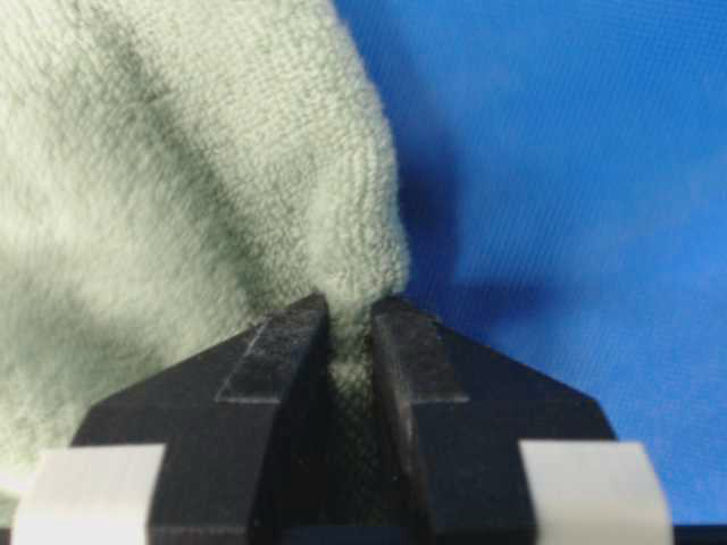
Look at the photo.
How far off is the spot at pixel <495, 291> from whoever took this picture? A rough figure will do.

Approximately 14 cm

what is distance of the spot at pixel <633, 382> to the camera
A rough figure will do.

Approximately 14 cm

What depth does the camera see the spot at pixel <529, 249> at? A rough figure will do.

Approximately 14 cm

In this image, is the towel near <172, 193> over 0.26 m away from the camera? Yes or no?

No

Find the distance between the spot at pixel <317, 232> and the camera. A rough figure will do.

Approximately 13 cm

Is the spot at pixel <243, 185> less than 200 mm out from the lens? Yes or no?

Yes

